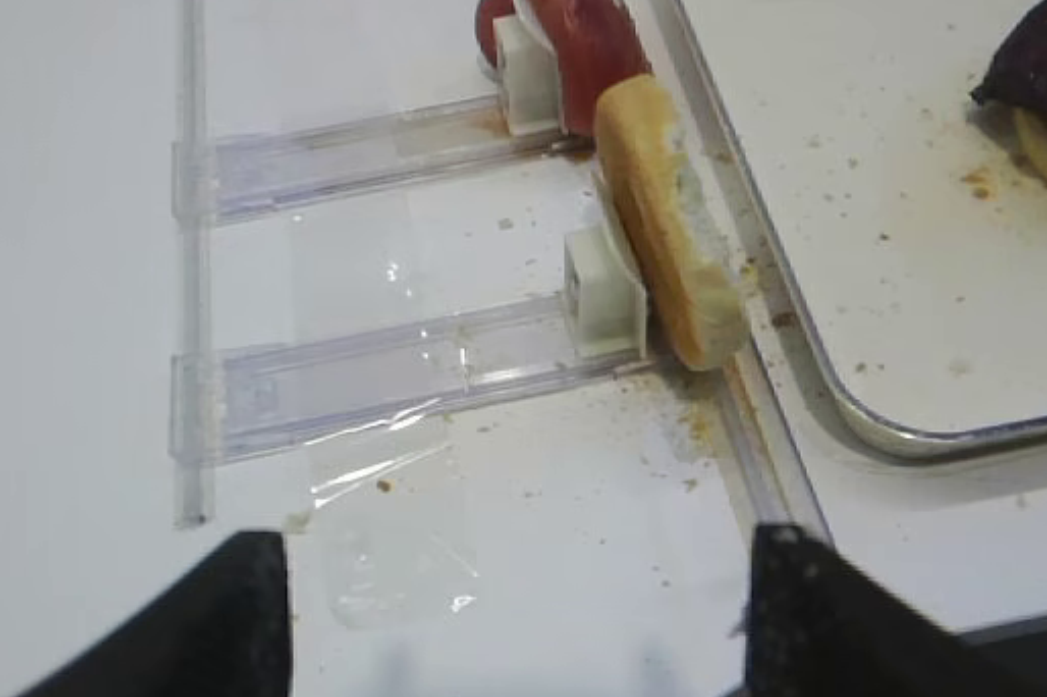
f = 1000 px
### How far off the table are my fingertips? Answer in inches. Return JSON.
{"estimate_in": 6.3}

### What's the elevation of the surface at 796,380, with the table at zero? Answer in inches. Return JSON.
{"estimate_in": 0.0}

